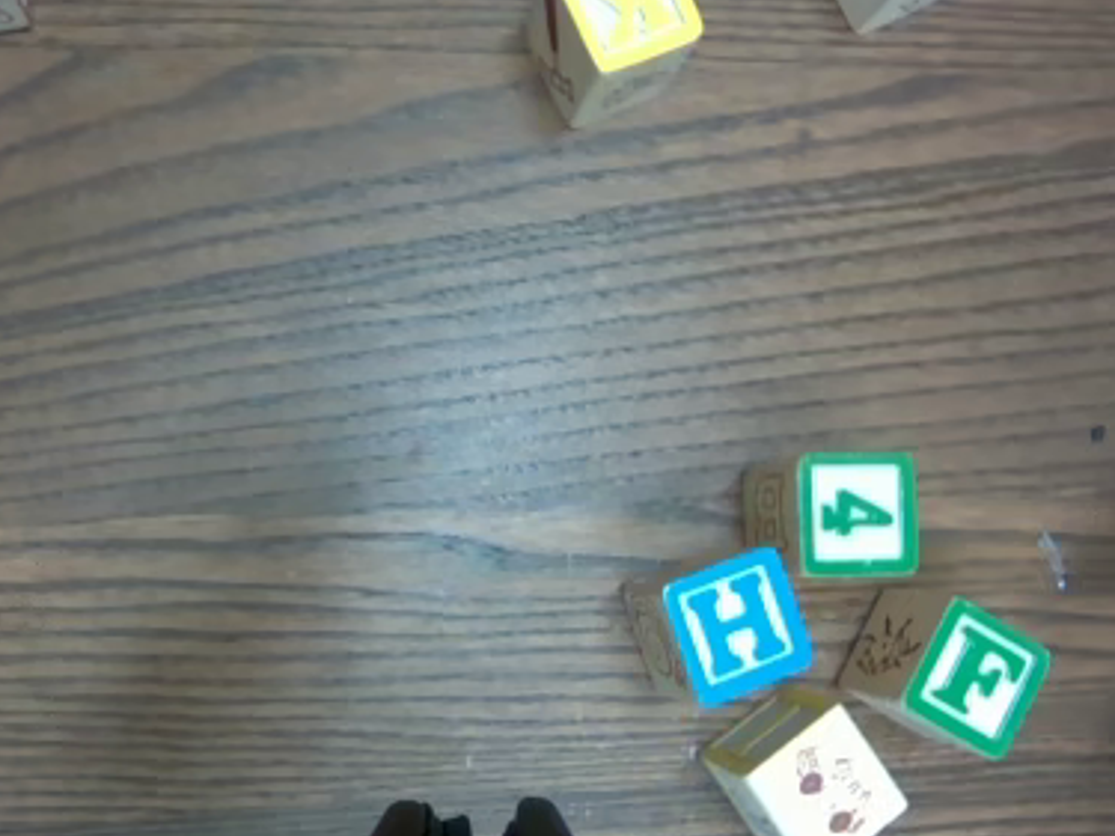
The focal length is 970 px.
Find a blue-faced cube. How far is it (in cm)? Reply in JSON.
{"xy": [718, 620], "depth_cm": 22.2}
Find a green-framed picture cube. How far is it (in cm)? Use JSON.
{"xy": [831, 510], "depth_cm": 22.8}
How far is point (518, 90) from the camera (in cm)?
25.5
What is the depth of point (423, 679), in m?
0.245
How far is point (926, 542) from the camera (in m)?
0.262
